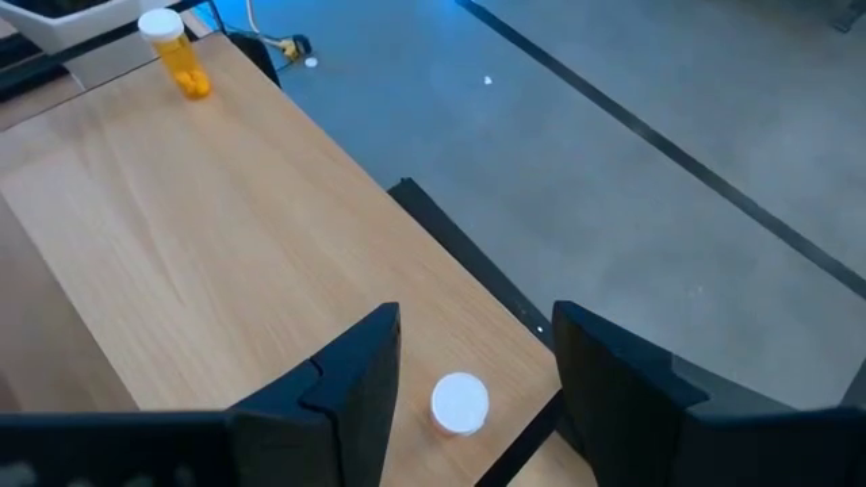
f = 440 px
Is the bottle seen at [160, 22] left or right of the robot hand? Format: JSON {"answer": "left"}
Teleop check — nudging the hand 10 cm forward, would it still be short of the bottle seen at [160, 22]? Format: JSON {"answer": true}
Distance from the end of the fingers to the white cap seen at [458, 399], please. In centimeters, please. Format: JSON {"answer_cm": 10.3}
